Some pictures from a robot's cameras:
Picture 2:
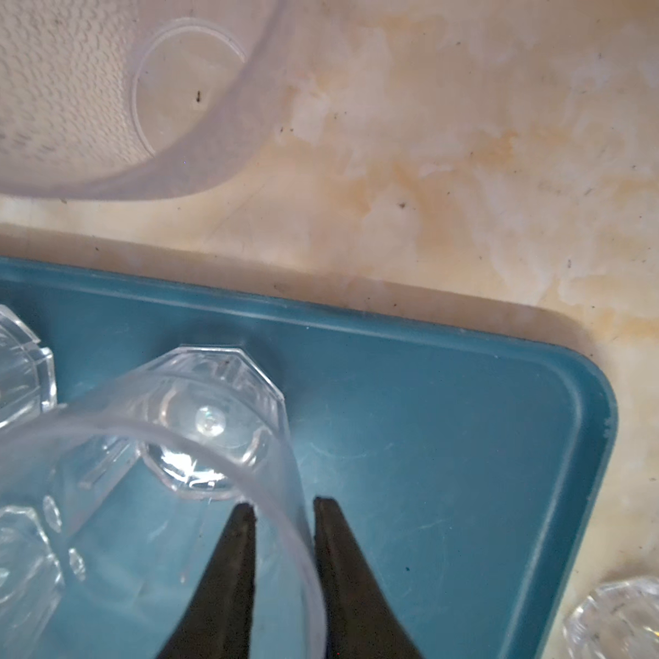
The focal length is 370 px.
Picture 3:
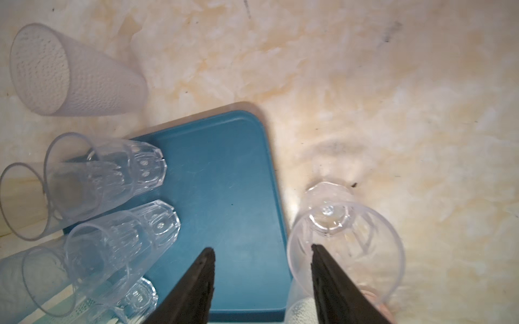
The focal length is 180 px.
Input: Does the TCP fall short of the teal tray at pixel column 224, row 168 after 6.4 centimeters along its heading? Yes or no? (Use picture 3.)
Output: yes
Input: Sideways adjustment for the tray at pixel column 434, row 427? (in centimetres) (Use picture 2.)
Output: 6.7 right
